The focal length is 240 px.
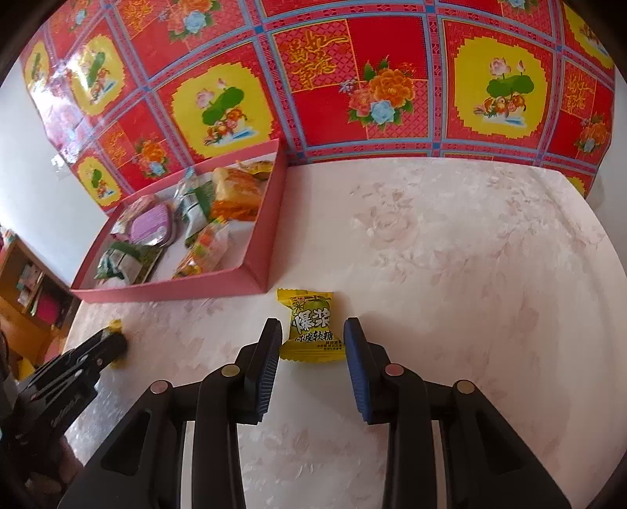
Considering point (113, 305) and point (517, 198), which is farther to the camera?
point (113, 305)

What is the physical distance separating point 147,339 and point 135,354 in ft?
0.064

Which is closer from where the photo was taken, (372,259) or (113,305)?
(372,259)

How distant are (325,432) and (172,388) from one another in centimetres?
7.5

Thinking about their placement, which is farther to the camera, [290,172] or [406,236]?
[290,172]

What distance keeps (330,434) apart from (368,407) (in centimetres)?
5.0

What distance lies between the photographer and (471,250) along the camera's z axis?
137mm

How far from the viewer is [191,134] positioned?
22.5 centimetres

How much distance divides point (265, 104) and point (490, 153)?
24.5cm

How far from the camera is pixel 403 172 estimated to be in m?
0.200

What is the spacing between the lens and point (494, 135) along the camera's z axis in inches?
6.81

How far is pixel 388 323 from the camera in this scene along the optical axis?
12.5 centimetres

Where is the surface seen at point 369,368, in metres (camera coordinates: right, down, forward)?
(0.020, 0.038, 0.079)

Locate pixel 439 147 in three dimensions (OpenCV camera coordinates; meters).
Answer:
(0.131, -0.120, 0.206)

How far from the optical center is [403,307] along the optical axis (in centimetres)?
12.8

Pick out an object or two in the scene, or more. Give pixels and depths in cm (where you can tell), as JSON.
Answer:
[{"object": "wooden shelf", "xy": [28, 290]}, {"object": "pink box", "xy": [173, 291], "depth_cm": 15.4}]

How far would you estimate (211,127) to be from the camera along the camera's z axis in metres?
0.219

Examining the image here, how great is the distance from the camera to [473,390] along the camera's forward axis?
0.197 feet
